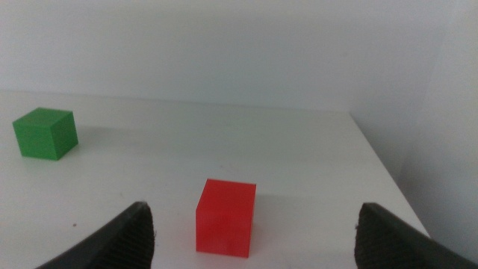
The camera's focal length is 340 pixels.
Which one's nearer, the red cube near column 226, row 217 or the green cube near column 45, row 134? red cube
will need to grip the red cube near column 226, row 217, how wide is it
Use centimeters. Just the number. 5.0
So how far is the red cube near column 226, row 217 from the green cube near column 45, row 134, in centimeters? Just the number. 27.7
